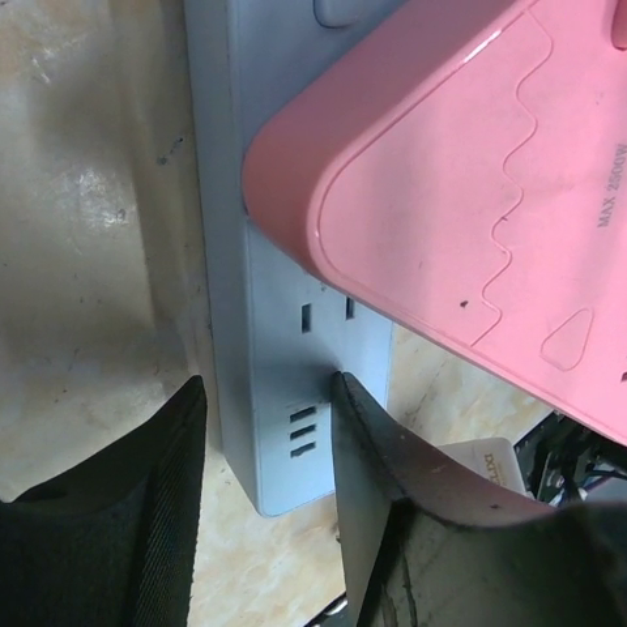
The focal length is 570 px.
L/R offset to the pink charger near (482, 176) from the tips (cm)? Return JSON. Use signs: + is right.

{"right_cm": 3.6}

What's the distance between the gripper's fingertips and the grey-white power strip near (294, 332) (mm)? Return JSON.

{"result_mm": 24}

